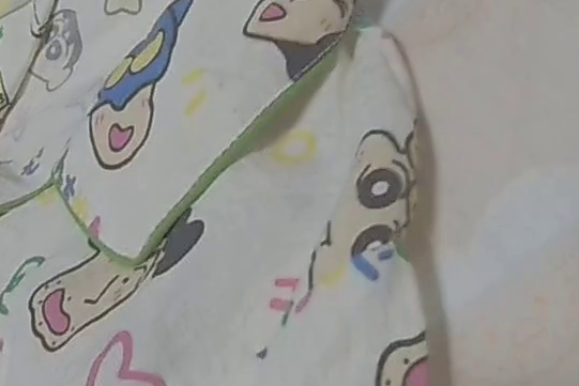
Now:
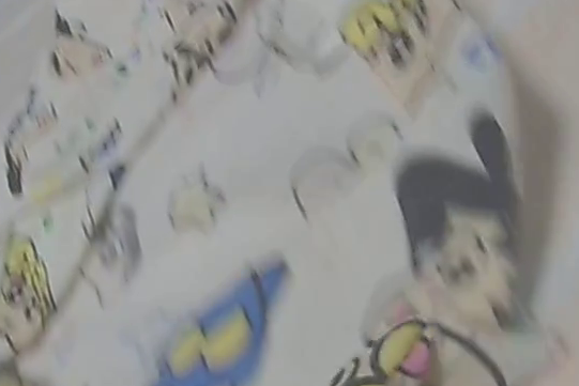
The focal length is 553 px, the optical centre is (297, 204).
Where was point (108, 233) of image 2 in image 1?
[53, 33]
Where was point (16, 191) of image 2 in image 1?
out of view
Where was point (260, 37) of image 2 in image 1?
out of view
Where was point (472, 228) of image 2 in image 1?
out of view
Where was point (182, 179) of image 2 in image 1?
out of view
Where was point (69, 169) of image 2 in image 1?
out of view
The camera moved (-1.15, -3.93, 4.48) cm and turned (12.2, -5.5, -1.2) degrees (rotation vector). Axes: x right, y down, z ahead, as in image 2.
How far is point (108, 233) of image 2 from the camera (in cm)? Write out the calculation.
Same point in image 1: (53, 33)
Lens distortion: too large to triangulate
Depth by eye ≈ 21.3 cm
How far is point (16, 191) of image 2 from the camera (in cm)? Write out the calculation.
Same point in image 1: out of view, so can't triangulate
Depth by eye ≈ 27.7 cm
